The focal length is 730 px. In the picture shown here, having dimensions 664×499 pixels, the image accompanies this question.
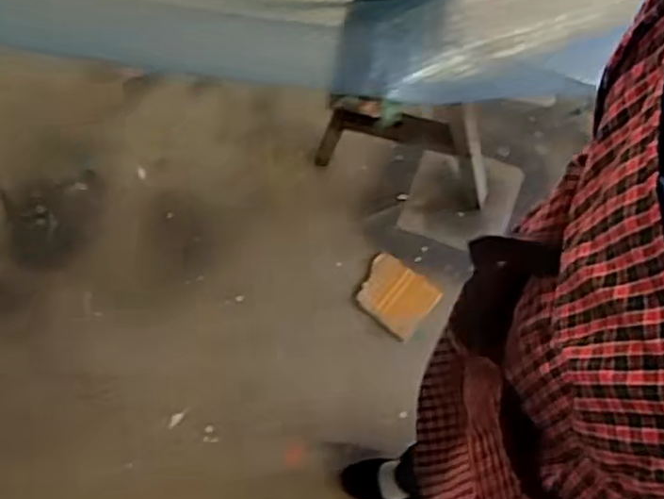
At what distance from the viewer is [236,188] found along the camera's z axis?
1601 mm

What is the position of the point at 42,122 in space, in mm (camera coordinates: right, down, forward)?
(-617, -269, 1613)

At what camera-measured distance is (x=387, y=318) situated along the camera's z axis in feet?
4.938

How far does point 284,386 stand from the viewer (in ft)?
4.810

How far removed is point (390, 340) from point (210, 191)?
501 millimetres

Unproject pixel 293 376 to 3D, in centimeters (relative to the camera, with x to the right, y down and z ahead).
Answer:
(-7.8, 25.9, 147.4)

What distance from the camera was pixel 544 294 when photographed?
0.501 metres

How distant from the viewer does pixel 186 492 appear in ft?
4.474

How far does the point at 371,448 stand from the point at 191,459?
13.70 inches

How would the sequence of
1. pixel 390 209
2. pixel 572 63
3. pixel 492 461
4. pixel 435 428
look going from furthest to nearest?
pixel 390 209 → pixel 572 63 → pixel 435 428 → pixel 492 461

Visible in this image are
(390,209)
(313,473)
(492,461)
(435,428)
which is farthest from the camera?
(390,209)

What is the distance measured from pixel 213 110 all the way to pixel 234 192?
0.211 metres

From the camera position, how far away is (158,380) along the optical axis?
1.462 meters

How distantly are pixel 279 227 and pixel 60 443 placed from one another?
0.612 meters

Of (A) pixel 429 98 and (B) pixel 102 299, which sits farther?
(B) pixel 102 299

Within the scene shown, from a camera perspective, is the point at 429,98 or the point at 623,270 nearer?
the point at 623,270

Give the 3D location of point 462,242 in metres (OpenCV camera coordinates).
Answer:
(0.282, -0.013, 1.563)

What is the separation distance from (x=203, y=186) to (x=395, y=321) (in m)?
0.503

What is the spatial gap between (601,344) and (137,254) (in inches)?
51.61

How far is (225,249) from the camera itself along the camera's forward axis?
155.8 cm

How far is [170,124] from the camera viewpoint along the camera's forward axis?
5.454 feet

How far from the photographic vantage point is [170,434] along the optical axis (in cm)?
142.5

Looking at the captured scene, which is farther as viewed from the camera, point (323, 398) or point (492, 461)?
point (323, 398)
